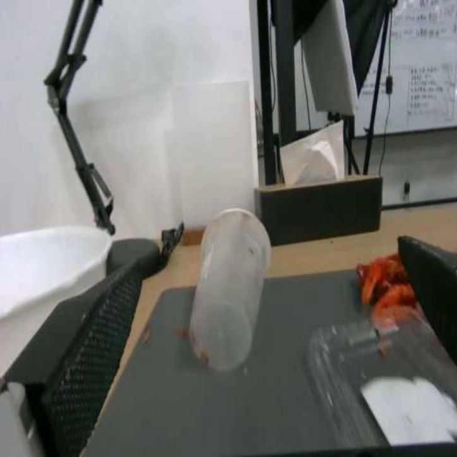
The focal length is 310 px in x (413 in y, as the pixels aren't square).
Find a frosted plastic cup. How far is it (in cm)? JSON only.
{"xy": [228, 288], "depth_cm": 29.1}
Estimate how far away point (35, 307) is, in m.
0.222
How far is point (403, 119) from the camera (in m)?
2.383
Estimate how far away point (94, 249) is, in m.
0.362
